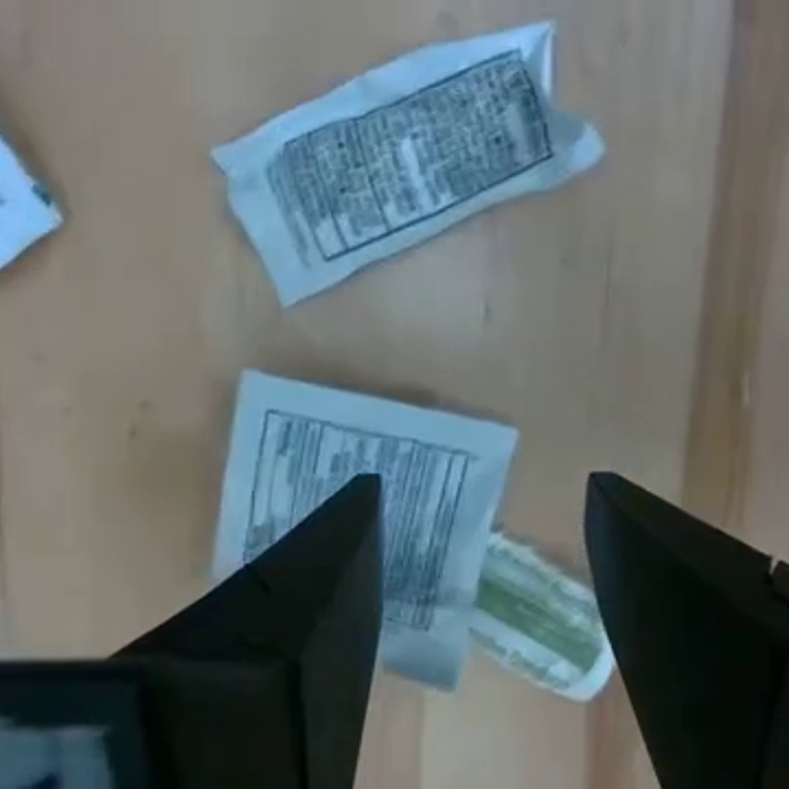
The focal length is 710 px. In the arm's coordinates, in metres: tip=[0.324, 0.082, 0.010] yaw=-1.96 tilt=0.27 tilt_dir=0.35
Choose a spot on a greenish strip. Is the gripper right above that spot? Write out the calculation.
Greenish strip: at (535, 610)
Spot straight below the gripper: (509, 488)
Offset right in the picture: about 0.005 m
Offset up in the picture: about -0.024 m
Picture right, in the arm's axes = (cos(yaw), sin(yaw)) = (cos(-1.96), sin(-1.96)) = (-0.379, -0.925)
Picture up, in the arm's axes = (-sin(yaw), cos(yaw)) = (0.925, -0.379)
Move = offset right * picture right + offset up * picture up = 0.005 * (-0.379, -0.925) + (-0.024) * (0.925, -0.379) = (-0.024, 0.004) m
New position = tip + move = (0.324, 0.082) + (-0.024, 0.004) = (0.300, 0.086) m
Length of the move = sqrt((-0.024)^2 + 0.004^2) = 0.024 m
Lined up (within 0.02 m)? 0.024 >= 0.02, so no
